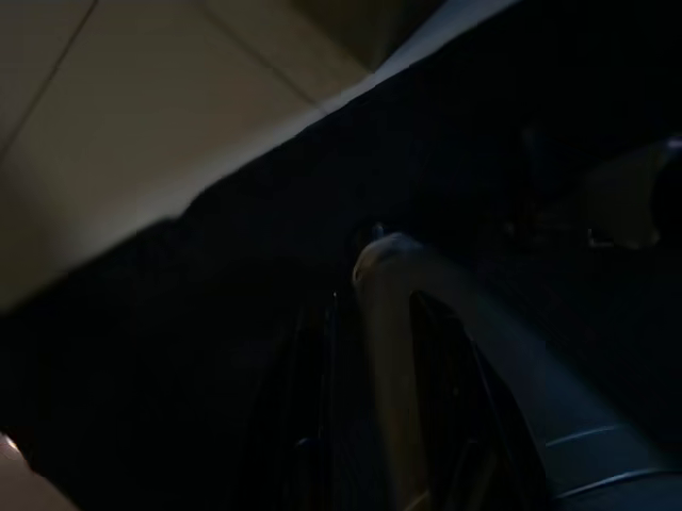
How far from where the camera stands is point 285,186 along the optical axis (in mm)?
545

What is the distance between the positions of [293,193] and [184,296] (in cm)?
19.7

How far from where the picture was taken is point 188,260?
55.6 centimetres

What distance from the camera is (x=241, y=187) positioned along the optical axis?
54.1 cm

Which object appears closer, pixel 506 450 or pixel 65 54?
pixel 506 450

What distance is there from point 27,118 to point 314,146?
1.162 feet

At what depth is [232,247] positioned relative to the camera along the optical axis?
55.5cm

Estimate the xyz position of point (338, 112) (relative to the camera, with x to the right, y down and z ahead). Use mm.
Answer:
(-13, -175, 536)

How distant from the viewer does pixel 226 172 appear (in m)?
0.54

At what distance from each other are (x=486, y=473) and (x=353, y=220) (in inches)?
19.52

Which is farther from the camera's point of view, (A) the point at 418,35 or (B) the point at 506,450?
(A) the point at 418,35

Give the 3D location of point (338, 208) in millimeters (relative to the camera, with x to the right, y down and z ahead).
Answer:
(-13, -58, 555)

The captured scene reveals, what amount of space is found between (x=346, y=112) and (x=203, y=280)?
11.12 inches

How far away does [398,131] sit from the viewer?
21.54 inches

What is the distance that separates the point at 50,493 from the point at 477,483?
29.54 inches

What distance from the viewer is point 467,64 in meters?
0.55

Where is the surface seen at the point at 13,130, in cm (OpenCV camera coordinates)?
(-41.2, -15.2, 52.8)

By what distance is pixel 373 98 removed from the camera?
0.54m

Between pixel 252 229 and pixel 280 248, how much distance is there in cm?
4.4

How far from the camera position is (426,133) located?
0.55 m

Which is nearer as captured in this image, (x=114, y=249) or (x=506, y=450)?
(x=506, y=450)
